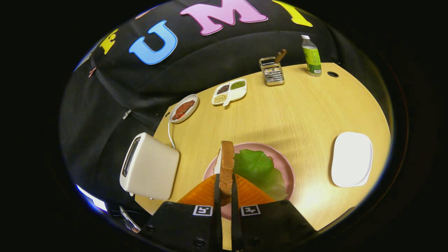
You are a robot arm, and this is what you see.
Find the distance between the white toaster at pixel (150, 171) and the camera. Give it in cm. About 25.2 cm.
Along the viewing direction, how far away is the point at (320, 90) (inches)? 10.3 in from the camera.
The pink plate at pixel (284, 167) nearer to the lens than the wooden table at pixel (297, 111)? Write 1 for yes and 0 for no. 1
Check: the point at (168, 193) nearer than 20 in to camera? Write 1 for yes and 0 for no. 1
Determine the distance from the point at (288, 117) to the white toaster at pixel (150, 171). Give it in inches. Around 16.4 in.
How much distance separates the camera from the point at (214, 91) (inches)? That's 22.5 in.
